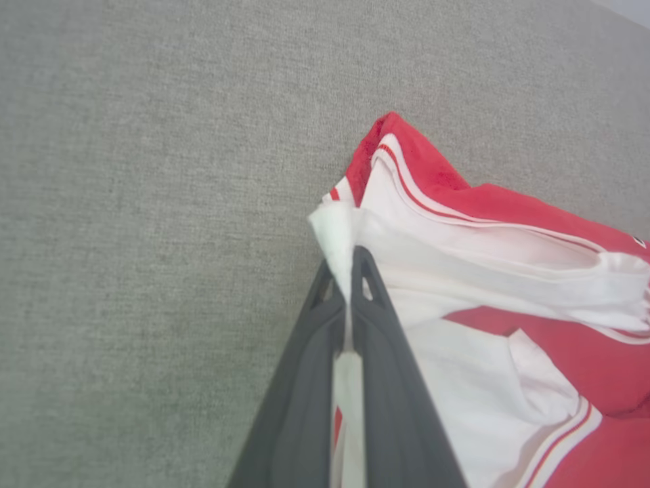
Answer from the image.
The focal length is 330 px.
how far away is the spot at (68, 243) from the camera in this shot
14.4 centimetres
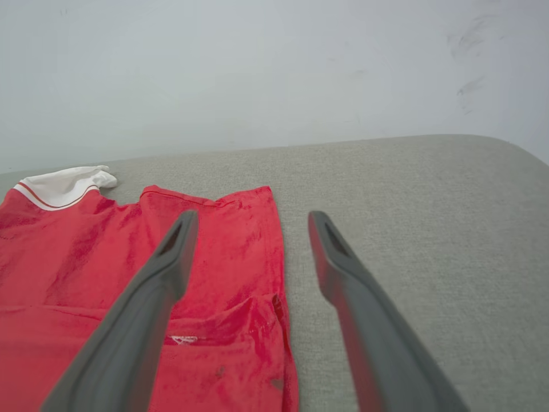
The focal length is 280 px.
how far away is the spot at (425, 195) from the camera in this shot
32.0 centimetres
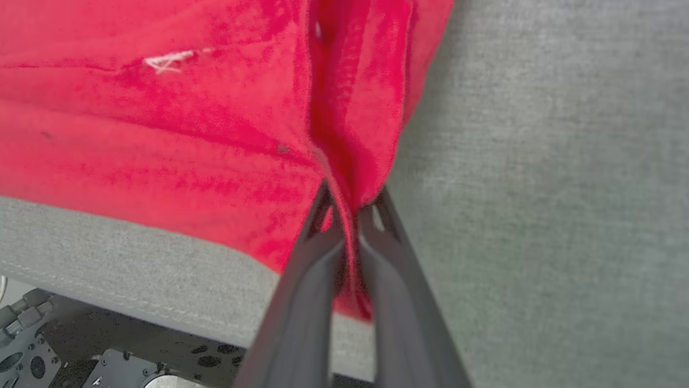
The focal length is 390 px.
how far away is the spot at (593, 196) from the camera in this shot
10.6 centimetres
